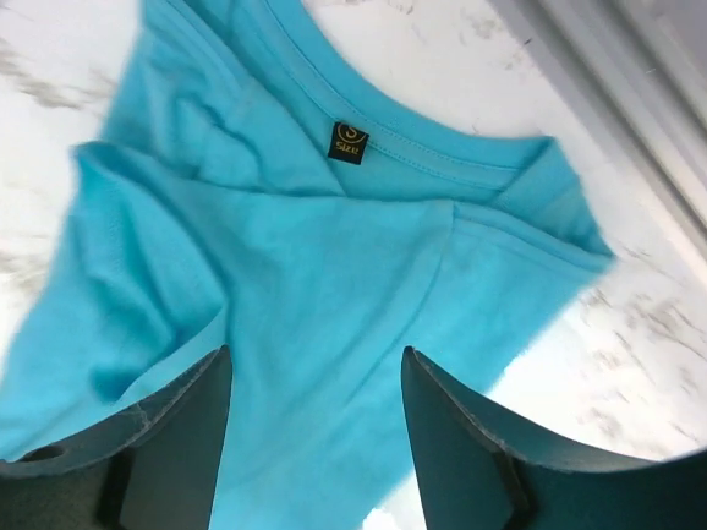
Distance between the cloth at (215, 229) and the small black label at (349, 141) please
It's about 2.9in.
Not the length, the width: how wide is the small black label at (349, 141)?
About 0.6in, judging by the image.
